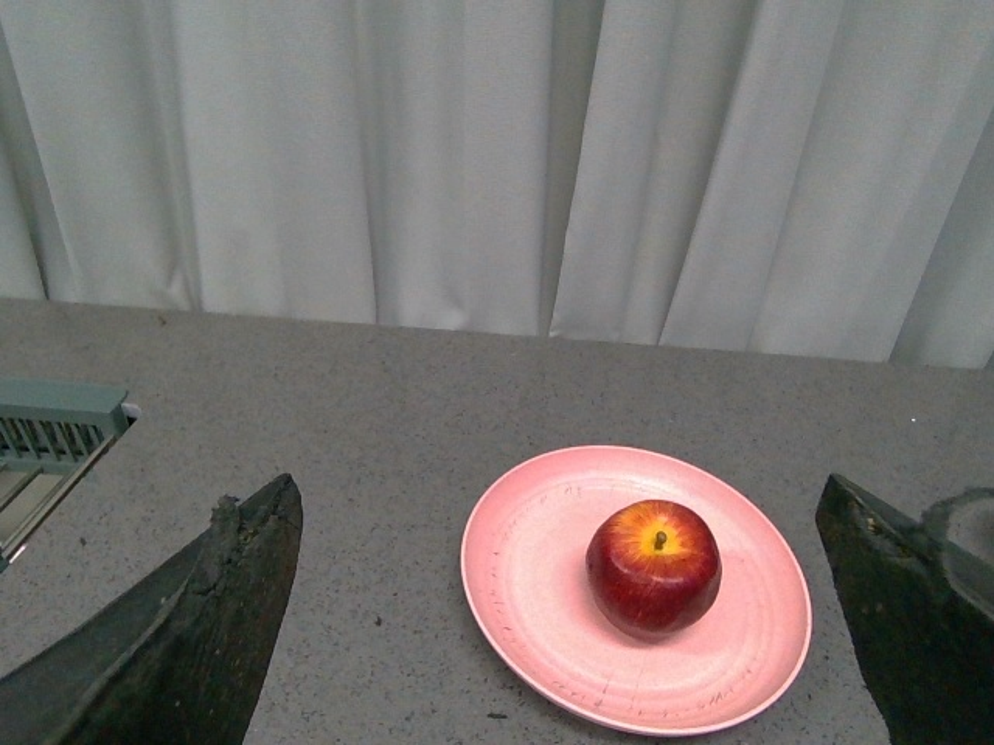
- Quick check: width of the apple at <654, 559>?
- Around 7.8 cm across.
